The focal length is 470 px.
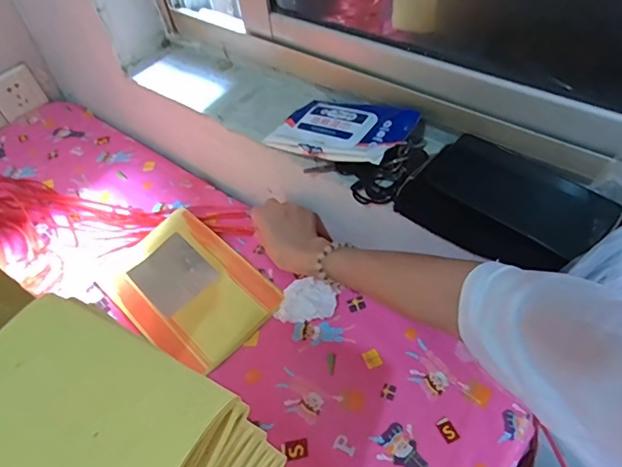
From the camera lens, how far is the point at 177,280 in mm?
639

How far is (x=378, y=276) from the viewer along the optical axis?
455 mm

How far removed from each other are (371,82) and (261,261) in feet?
0.89

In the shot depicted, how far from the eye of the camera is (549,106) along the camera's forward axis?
0.44 metres

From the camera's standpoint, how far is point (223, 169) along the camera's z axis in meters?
0.74

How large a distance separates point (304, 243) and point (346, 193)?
0.08 meters

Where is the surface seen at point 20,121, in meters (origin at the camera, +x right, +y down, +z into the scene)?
(-0.545, -0.209, 0.888)

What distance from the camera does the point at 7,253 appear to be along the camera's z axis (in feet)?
2.29

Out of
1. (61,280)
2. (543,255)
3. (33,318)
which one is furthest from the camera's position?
(61,280)

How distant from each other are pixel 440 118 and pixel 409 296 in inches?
8.36

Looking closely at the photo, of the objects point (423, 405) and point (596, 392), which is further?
point (423, 405)

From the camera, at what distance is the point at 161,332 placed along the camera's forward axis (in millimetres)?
592

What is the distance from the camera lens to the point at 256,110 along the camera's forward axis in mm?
642

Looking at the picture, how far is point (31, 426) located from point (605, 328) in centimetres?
31.6

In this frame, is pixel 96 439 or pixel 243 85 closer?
pixel 96 439

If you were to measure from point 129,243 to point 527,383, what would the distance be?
0.55 meters

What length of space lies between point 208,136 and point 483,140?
38.1 centimetres

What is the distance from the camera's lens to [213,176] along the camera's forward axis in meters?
0.78

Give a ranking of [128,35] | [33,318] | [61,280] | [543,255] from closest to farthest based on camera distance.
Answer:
[33,318]
[543,255]
[61,280]
[128,35]

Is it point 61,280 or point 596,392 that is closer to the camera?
point 596,392

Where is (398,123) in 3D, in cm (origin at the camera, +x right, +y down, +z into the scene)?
(9.7, -12.2, 52.5)

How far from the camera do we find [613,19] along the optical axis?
0.48 m

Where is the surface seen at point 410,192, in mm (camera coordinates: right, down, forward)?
(101, -42, 481)
